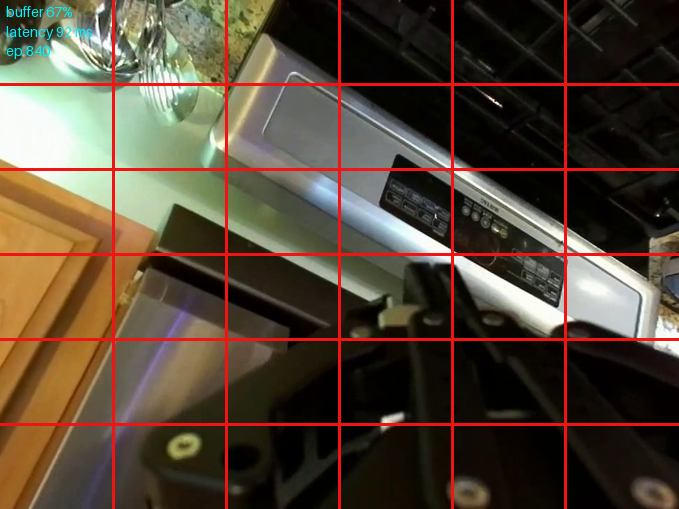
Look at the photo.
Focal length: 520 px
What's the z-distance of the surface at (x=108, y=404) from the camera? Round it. roughly 21 centimetres
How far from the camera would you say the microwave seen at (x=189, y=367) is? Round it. roughly 23 centimetres
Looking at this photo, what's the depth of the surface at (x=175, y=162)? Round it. roughly 71 centimetres
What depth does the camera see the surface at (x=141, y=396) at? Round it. roughly 21 centimetres
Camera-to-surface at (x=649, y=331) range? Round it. roughly 86 centimetres
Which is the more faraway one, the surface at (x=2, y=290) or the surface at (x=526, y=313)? the surface at (x=526, y=313)
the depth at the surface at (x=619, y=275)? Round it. roughly 86 centimetres
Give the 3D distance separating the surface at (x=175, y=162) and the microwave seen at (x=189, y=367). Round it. roughly 54 centimetres
